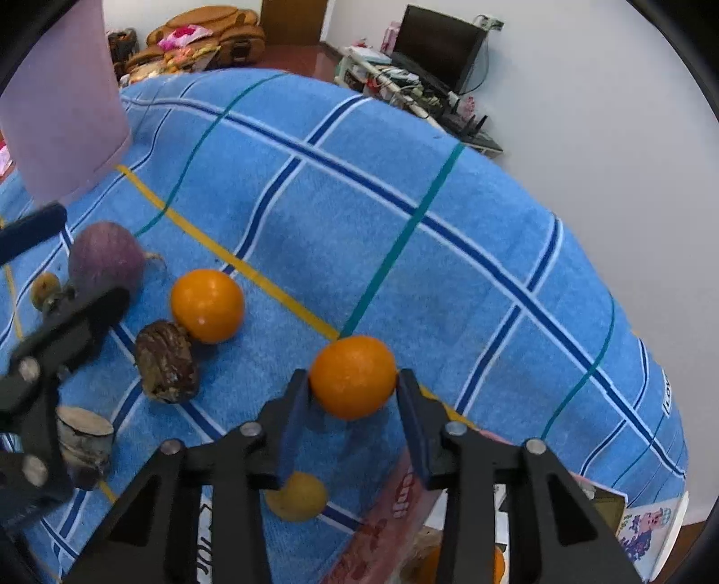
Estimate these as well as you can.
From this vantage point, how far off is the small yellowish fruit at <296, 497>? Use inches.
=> About 3.7 in
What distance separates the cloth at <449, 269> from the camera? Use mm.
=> About 140 mm
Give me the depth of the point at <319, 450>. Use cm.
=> About 11.8 cm
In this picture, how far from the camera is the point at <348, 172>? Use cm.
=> About 14.2 cm
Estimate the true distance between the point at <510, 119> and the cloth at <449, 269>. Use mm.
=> About 1380 mm
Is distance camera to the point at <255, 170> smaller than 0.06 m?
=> No
